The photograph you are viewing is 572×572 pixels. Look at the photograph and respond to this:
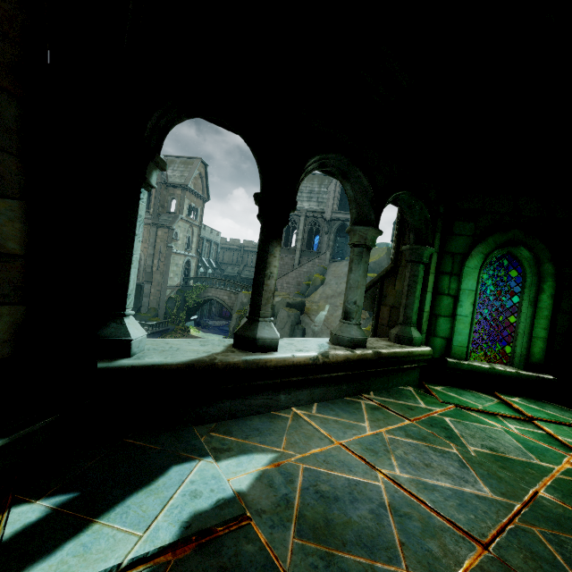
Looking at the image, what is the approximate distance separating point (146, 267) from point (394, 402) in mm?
37120

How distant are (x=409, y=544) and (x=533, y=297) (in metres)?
4.37

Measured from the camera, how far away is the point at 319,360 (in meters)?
3.03

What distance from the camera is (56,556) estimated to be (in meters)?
1.24

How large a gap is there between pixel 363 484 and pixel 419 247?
338 cm

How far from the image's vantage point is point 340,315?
87.0ft

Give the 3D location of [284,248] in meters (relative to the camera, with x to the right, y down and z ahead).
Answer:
(-0.19, -5.17, 39.88)

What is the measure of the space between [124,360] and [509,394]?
17.4ft

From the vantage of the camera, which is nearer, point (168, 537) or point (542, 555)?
point (168, 537)

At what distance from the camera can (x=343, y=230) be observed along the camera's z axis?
147 feet

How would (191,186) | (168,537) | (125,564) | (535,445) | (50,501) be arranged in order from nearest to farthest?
1. (125,564)
2. (168,537)
3. (50,501)
4. (535,445)
5. (191,186)

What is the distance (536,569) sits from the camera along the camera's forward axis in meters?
1.53

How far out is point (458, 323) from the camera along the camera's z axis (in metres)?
4.54

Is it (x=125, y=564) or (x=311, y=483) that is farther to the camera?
(x=311, y=483)

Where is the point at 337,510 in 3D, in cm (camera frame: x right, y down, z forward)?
(31, 137, 174)

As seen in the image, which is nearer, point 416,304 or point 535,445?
point 535,445

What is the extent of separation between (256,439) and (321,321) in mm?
23467

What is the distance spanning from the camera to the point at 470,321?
450 centimetres

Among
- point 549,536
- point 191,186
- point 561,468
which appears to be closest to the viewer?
point 549,536

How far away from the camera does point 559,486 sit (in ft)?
7.63

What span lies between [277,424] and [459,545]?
1518 millimetres

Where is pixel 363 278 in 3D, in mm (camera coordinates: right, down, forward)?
(990, -97, 3662)

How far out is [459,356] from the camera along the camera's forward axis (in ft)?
14.9
